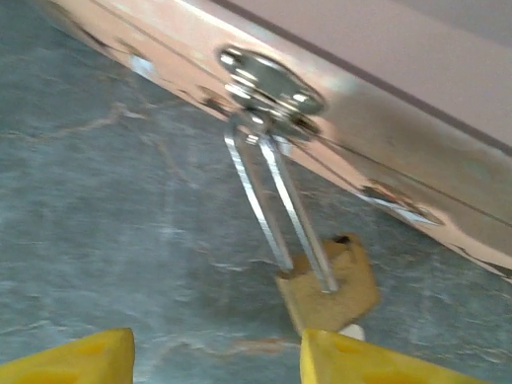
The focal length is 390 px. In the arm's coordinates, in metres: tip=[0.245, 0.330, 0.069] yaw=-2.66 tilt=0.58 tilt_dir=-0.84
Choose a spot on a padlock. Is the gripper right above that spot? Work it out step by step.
Padlock: at (326, 286)
Spot straight below the gripper: (240, 311)
Error right in the picture ≈ 0.028 m
Error up in the picture ≈ 0.011 m
Picture right, in the arm's axes = (cos(yaw), sin(yaw)) = (cos(-2.66), sin(-2.66)) = (-0.886, -0.463)
Picture up, in the arm's axes = (-sin(yaw), cos(yaw)) = (0.463, -0.886)
Move = error right · picture right + error up · picture up = 0.028 · (-0.886, -0.463) + 0.011 · (0.463, -0.886) = (-0.020, -0.023) m
Target = tip + move = (0.245, 0.330) + (-0.020, -0.023) = (0.225, 0.307) m
Distance to move = √((-0.020)² + (-0.023)²) = 0.030 m
Lined up (within 0.02 m)? 0.030 ≥ 0.02, so no
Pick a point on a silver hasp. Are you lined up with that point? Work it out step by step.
Silver hasp: at (269, 79)
Spot straight below the gripper: (240, 311)
Error right in the picture ≈ 0.014 m
Error up in the picture ≈ 0.057 m
Picture right, in the arm's axes = (cos(yaw), sin(yaw)) = (cos(-2.66), sin(-2.66)) = (-0.886, -0.463)
Picture up, in the arm's axes = (-sin(yaw), cos(yaw)) = (0.463, -0.886)
Move = error right · picture right + error up · picture up = 0.014 · (-0.886, -0.463) + 0.057 · (0.463, -0.886) = (0.014, -0.057) m
Target = tip + move = (0.245, 0.330) + (0.014, -0.057) = (0.259, 0.273) m
Distance to move = √(0.014² + (-0.057)²) = 0.059 m
Lined up (within 0.02 m)? 0.059 ≥ 0.02, so no
